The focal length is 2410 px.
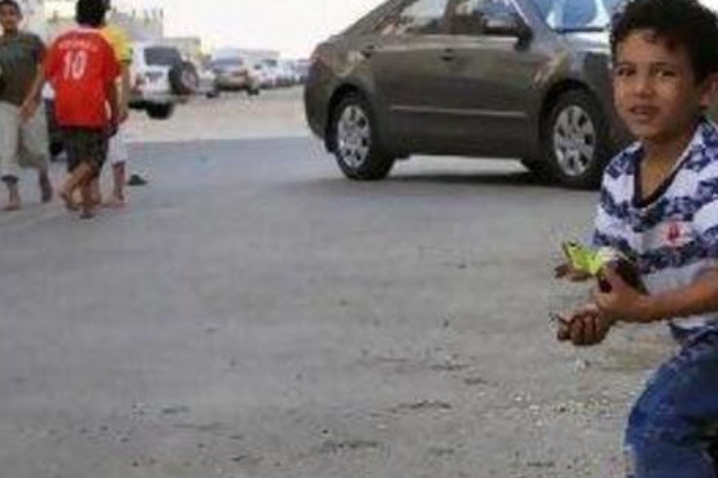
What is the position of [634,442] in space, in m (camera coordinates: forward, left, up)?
(4.63, -0.53, -0.39)

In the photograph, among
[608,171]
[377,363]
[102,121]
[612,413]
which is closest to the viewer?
[608,171]

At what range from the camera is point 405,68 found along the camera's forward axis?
720 inches

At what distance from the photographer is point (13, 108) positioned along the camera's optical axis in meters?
17.3

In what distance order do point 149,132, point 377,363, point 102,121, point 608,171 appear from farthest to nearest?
1. point 149,132
2. point 102,121
3. point 377,363
4. point 608,171

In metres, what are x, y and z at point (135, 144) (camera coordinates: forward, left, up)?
(29.72, 2.76, 1.16)

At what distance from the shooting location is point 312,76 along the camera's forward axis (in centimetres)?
1944

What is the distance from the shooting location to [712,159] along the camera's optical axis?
4.38 meters

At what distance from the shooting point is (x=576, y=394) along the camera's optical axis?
24.8 ft

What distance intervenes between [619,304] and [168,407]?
139 inches

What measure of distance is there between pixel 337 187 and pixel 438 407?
10833 millimetres

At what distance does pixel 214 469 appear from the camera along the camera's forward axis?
6.41 m

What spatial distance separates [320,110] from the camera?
1936cm

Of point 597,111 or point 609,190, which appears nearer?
point 609,190

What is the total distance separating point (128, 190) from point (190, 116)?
89.1 ft

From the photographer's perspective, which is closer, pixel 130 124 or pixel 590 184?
pixel 590 184

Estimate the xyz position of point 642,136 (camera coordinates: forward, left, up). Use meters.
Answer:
(4.43, -0.52, 0.19)

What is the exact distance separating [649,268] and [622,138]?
11843 mm

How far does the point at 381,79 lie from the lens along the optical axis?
18549mm

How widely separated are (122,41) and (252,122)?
70.0 feet

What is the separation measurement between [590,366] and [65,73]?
867 centimetres

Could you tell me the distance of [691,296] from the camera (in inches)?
170

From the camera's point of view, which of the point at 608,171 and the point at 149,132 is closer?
the point at 608,171
